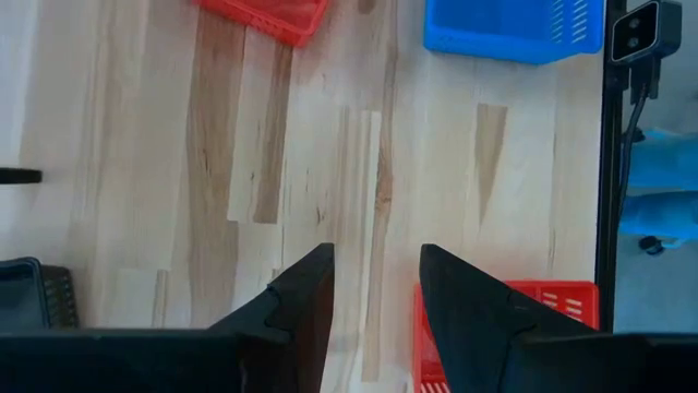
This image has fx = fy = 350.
How far forward is the blue basket @ [515, 27], measured from the fingertips along where the gripper points in cm? No need to be exact. Just the number. Answer: 30
In this wrist-cam shot, should you move up or down to point straight at the blue basket @ [515, 27]? Answer: up
What's the distance between the gripper's fingertips and the black basket @ [37, 294] in cm? No need to be exact. Just the number. Answer: 27
Work out how far left or right the red basket @ [287, 28] is from the claw. In cm, please. No need to be exact. Just the number. Count right as positive. Answer: -6
The blue basket @ [515, 27] is on the left or the right of the end effector? Answer: right
